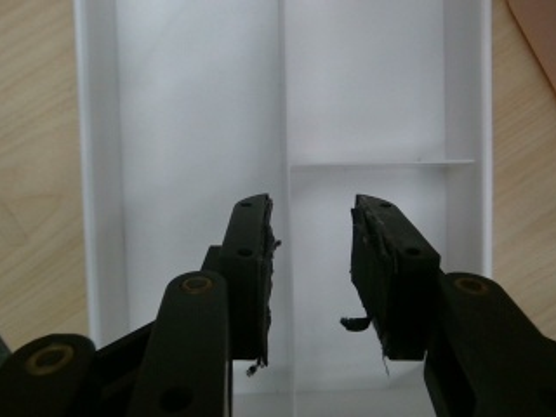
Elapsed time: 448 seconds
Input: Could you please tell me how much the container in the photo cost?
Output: Sorry, the photo can't show that.
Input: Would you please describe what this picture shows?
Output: A black two-fingered gripper is held over an empty white tray with divided compartments, resting on a light wood-grain surface.
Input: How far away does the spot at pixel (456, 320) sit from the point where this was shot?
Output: 6.3 cm
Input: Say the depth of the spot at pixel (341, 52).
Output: 17.0 cm
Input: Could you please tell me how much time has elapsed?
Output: The elapsed time is 448 seconds.
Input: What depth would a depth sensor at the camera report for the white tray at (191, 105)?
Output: 17.0 cm
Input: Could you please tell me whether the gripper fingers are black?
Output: Yes, they are black.
